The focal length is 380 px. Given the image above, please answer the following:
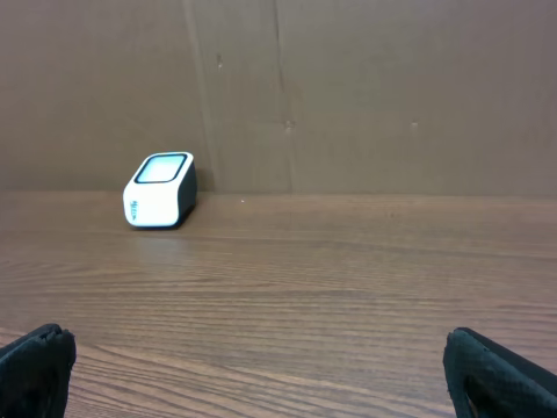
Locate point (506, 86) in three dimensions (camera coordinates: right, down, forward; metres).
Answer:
(0.303, -0.163, 0.506)

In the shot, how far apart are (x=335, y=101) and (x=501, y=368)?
53.5 centimetres

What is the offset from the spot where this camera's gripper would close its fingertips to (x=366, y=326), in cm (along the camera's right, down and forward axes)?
(8.5, 7.6, 26.0)

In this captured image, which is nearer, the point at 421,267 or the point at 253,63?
the point at 421,267

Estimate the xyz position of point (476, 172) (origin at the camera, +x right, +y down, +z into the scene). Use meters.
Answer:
(0.291, -0.054, 0.562)

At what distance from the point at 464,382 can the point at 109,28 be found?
2.348 feet

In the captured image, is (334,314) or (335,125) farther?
(335,125)

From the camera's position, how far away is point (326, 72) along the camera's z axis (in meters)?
0.557

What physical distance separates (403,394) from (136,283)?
318mm

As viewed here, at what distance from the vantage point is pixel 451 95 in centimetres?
52.8

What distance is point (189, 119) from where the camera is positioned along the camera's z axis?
651 mm

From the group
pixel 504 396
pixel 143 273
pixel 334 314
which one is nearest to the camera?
pixel 504 396

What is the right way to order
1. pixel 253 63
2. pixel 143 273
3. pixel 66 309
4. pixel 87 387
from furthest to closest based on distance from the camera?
pixel 253 63
pixel 143 273
pixel 66 309
pixel 87 387

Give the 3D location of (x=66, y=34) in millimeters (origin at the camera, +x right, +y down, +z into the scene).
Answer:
(-377, -311, 650)

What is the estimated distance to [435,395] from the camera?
28.5 centimetres

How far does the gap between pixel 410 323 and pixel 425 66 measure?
13.96 inches

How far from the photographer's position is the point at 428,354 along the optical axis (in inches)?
12.54

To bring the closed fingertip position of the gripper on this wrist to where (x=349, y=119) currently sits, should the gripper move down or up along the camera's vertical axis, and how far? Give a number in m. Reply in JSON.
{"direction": "up", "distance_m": 0.172}

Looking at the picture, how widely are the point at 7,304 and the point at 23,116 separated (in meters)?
0.496

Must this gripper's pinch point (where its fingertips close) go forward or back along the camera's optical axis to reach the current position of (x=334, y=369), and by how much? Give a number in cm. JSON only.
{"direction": "forward", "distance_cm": 21.9}

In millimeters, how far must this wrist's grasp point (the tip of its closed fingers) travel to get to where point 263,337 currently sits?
273

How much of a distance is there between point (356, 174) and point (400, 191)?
7.4 centimetres

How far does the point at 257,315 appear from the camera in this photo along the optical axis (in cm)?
38.3

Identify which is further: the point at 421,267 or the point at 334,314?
the point at 421,267

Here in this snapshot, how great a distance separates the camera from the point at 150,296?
0.426 m

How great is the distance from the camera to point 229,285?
433 millimetres

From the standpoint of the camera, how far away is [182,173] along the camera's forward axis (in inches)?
22.91
